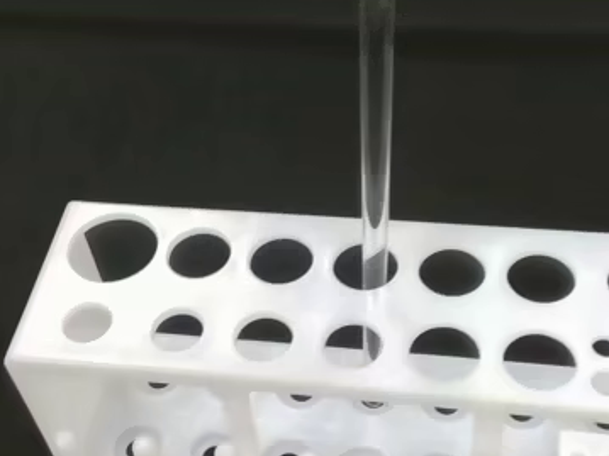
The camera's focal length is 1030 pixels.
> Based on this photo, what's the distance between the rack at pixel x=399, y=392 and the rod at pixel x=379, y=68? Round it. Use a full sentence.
A string stretched from the rack at pixel x=399, y=392 to the rod at pixel x=379, y=68 would measure 10 centimeters.
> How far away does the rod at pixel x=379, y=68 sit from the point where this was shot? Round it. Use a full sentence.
From the viewpoint of this photo, the rod at pixel x=379, y=68 is 26 centimeters away.
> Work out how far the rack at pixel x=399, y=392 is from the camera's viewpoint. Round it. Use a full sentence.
The rack at pixel x=399, y=392 lies at roughly 31 centimeters from the camera.
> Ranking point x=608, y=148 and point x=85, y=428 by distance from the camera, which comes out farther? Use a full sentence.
From the camera's viewpoint, the farther of point x=608, y=148 and point x=85, y=428 is point x=608, y=148.
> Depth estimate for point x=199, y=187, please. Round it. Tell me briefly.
The distance between the lens and point x=199, y=187 is 50 centimeters.
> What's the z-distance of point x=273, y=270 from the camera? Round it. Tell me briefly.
The depth of point x=273, y=270 is 36 centimeters.
